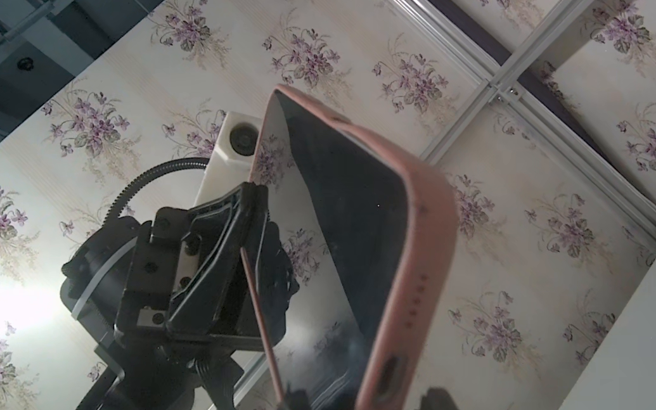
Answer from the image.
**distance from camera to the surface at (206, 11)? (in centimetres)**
That's 79.5cm.

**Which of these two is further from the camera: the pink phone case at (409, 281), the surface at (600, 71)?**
The surface at (600, 71) is farther.

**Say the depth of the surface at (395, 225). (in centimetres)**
I'd estimate 7.9cm.

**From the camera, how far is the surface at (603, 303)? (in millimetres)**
It's roughly 729mm from the lens.

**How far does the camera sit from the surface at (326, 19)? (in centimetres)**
Its depth is about 79.4cm.

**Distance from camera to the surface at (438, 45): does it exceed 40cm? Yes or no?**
yes

